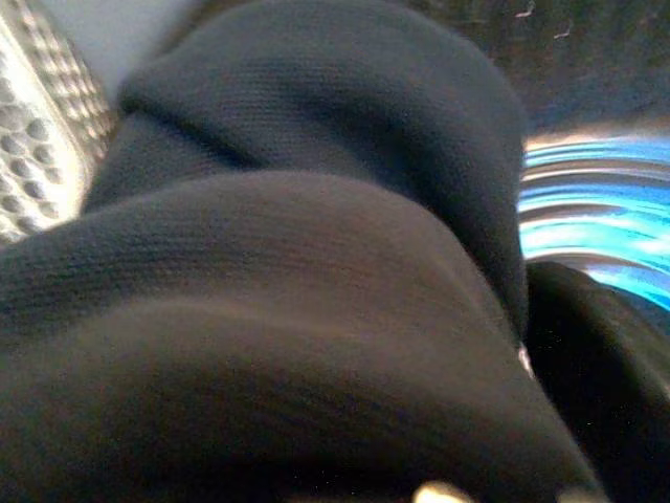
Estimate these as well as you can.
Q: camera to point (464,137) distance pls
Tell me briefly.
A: The depth is 66mm.
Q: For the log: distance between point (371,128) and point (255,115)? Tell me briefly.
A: Looks like 17mm.
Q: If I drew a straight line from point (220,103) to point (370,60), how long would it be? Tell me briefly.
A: roughly 23mm
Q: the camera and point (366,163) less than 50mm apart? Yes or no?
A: No.
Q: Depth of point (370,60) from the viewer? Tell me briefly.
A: Somewhere near 64mm.
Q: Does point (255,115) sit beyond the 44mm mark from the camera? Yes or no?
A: Yes.
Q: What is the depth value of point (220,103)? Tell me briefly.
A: Depth: 62mm.
